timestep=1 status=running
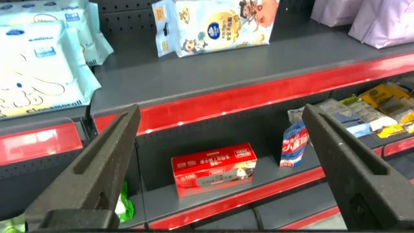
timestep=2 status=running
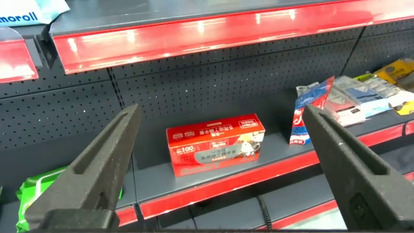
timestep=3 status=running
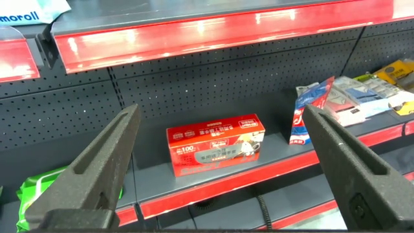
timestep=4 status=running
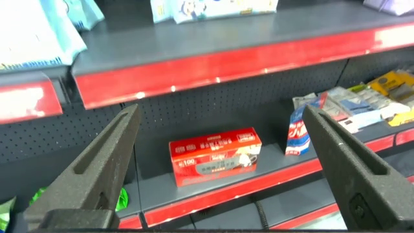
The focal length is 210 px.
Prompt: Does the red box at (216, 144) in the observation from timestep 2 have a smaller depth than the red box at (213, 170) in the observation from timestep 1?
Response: yes

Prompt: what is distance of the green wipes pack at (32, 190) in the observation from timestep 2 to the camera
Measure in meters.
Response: 0.501 m

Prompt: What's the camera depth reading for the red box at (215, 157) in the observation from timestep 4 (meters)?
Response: 0.553 m

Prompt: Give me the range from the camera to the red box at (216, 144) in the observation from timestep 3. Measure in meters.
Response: 0.517 m

